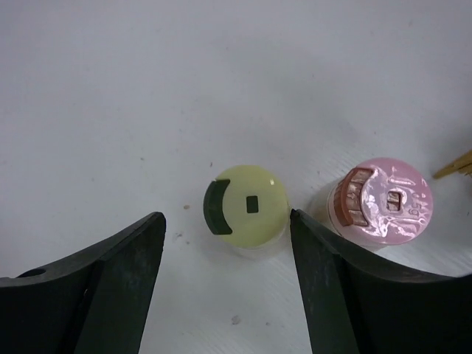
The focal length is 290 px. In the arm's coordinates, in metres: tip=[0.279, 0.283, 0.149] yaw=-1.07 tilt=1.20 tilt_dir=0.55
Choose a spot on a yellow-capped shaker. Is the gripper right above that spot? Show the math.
Yellow-capped shaker: pixel (245, 208)
Going straight down, the gripper lands at: (230, 220)
Gap right in the image ≈ 0.009 m
Gap up in the image ≈ 0.006 m
Image right, in the arm's axes = (cos(yaw), sin(yaw)) = (cos(-1.07), sin(-1.07)) = (0.480, -0.877)
Image up, in the arm's axes = (-sin(yaw), cos(yaw)) = (0.877, 0.480)
Move = gap right * image right + gap up * image up = 0.009 * (0.480, -0.877) + 0.006 * (0.877, 0.480) = (0.010, -0.005) m
Goal = tip + move = (0.279, 0.283) + (0.010, -0.005) = (0.289, 0.278) m
Length of the move = sqrt(0.010^2 + (-0.005)^2) = 0.011 m
Lined up (within 0.02 m)? 0.011 < 0.02, so yes
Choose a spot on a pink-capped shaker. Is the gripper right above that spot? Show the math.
Pink-capped shaker: pixel (384, 203)
Going straight down, the gripper lands at: (230, 220)
Gap right in the image ≈ 0.081 m
Gap up in the image ≈ 0.006 m
Image right, in the arm's axes = (cos(yaw), sin(yaw)) = (cos(-1.07), sin(-1.07)) = (0.480, -0.877)
Image up, in the arm's axes = (-sin(yaw), cos(yaw)) = (0.877, 0.480)
Move = gap right * image right + gap up * image up = 0.081 * (0.480, -0.877) + 0.006 * (0.877, 0.480) = (0.044, -0.068) m
Goal = tip + move = (0.279, 0.283) + (0.044, -0.068) = (0.323, 0.215) m
Length of the move = sqrt(0.044^2 + (-0.068)^2) = 0.081 m
Lined up (within 0.02 m)? 0.081 >= 0.02, so no
